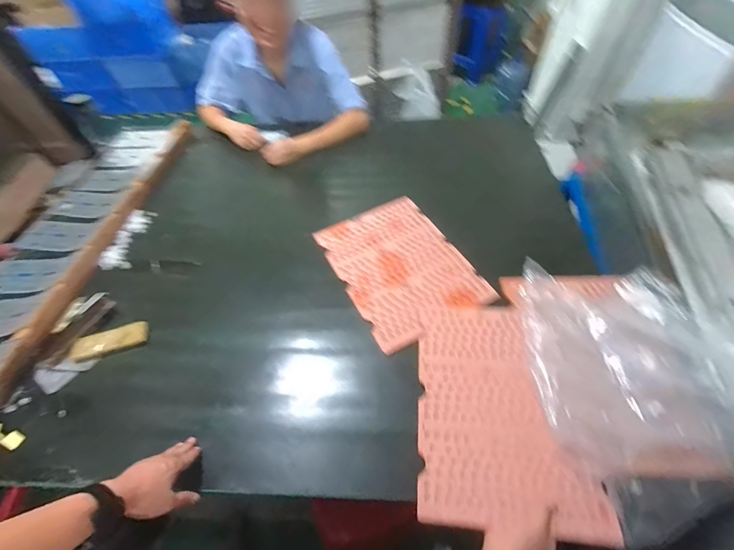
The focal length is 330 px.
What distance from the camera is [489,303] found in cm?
71.5

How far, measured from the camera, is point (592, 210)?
3.792 feet

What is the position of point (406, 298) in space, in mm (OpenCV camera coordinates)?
(89, 52, 740)

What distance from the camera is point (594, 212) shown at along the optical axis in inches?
45.45

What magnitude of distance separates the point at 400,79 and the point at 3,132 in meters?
1.836

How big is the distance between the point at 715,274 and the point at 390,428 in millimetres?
818

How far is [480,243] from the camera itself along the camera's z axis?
116.1 cm

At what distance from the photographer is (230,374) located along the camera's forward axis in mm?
666

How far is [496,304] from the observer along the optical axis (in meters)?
0.720

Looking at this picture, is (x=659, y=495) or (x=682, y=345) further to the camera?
(x=682, y=345)

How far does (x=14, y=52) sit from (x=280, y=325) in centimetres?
123.9

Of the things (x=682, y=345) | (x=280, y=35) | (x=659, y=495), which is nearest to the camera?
(x=659, y=495)

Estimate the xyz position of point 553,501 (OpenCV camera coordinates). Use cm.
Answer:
(27.6, 33.5, 49.3)

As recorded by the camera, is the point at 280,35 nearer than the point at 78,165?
Yes

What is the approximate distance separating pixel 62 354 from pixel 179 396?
27.1 cm

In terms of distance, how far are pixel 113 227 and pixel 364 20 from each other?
164.7cm

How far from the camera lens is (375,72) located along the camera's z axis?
1.974 meters

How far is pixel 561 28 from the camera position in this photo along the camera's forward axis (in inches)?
67.05

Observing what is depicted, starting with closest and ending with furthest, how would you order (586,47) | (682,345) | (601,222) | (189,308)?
(682,345) → (189,308) → (601,222) → (586,47)

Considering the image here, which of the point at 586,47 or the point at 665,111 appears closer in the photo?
the point at 665,111

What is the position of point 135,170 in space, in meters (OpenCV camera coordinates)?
(-0.732, -0.331, 1.053)

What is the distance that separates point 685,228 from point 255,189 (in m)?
1.160

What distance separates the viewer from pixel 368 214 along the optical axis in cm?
88.8
